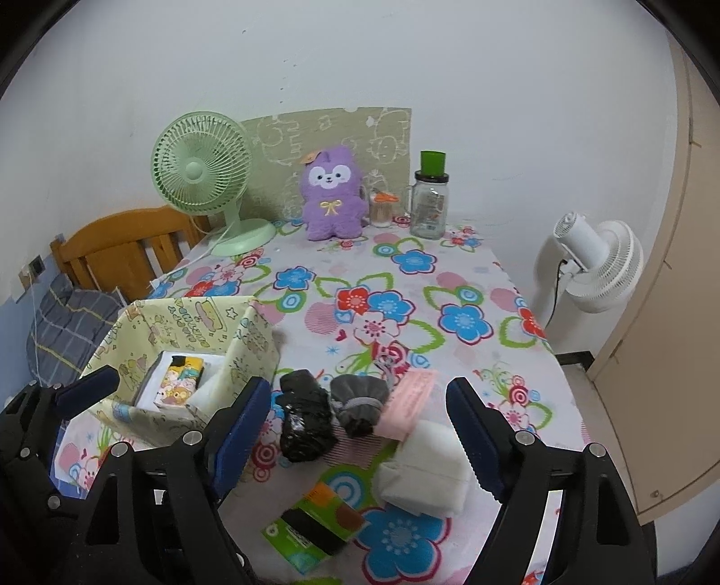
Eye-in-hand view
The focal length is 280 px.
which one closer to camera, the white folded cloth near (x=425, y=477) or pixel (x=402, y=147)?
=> The white folded cloth near (x=425, y=477)
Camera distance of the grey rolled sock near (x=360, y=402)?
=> Around 245 mm
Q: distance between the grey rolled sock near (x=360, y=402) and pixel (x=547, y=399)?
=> Around 229 mm
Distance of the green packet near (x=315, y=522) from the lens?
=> Around 168 mm
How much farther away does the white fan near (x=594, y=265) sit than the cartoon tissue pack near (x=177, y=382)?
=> Around 267 mm
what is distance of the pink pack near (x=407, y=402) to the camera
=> Around 263 mm
